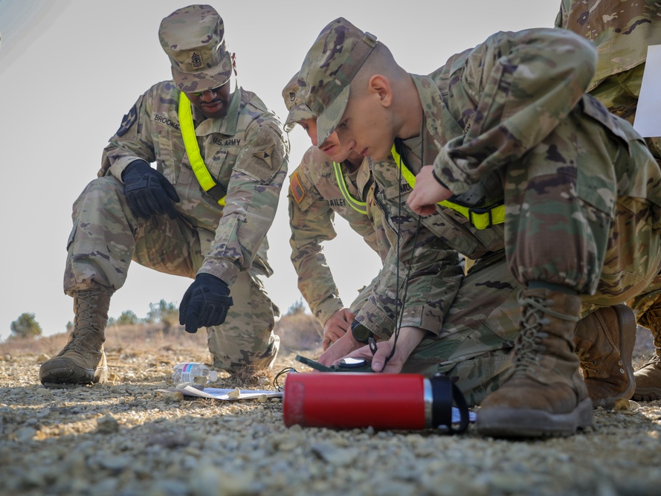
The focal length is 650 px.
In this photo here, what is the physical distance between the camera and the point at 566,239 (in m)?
2.10

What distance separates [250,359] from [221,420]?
8.03 ft

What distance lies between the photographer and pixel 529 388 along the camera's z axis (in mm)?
2023

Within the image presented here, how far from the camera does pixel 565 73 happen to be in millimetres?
2147

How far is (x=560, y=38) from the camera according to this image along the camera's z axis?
2.22m

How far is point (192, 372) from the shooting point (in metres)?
4.30

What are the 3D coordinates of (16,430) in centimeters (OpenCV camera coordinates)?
(-100, 59, 207)

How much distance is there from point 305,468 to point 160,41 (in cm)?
369

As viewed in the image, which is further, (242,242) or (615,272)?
(242,242)

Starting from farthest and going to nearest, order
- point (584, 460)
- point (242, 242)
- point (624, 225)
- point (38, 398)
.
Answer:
point (242, 242)
point (38, 398)
point (624, 225)
point (584, 460)

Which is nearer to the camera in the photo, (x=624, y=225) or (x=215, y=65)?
(x=624, y=225)

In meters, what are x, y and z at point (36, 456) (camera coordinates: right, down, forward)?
(-0.76, 0.54, 1.69)

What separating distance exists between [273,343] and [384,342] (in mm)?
2297

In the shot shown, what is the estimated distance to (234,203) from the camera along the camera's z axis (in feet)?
13.7

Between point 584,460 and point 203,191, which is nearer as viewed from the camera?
point 584,460

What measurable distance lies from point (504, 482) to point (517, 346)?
926 mm

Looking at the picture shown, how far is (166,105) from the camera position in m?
4.71

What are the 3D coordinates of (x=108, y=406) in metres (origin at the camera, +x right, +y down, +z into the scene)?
(-0.99, 0.71, 2.91)

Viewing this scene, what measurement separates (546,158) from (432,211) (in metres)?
0.50

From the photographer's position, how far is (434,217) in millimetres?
3107

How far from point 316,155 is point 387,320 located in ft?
5.45

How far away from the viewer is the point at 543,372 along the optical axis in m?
2.09

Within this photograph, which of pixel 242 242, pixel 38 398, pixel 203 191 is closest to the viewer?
pixel 38 398
